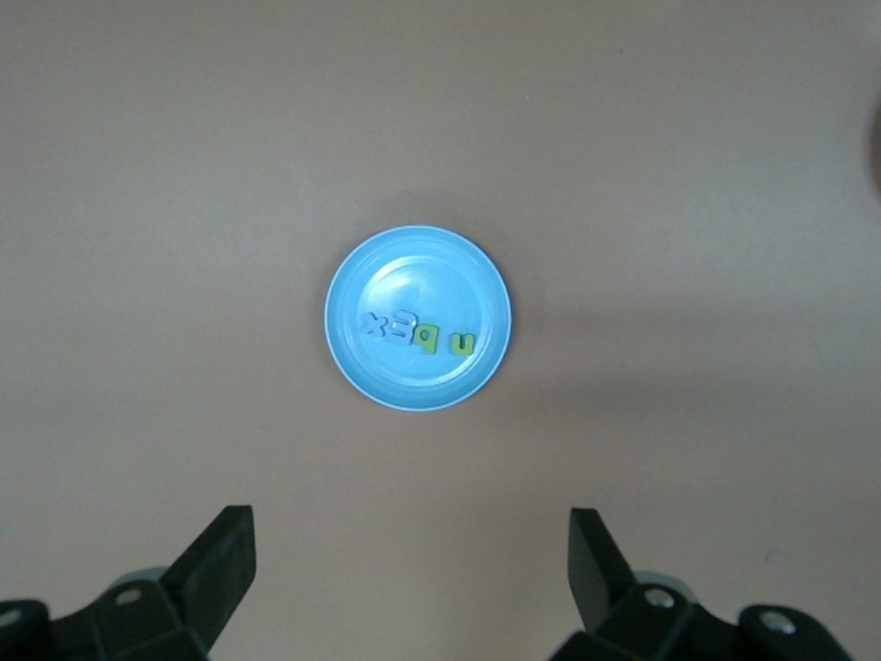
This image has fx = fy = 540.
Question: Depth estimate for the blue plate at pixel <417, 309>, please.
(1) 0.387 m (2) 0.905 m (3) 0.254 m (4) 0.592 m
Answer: 4

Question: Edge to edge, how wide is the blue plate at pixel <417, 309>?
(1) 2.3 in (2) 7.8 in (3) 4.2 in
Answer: 2

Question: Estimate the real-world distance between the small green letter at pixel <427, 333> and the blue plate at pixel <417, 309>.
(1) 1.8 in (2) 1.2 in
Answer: 2

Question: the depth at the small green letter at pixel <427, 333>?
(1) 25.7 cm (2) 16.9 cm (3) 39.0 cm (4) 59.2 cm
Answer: 4

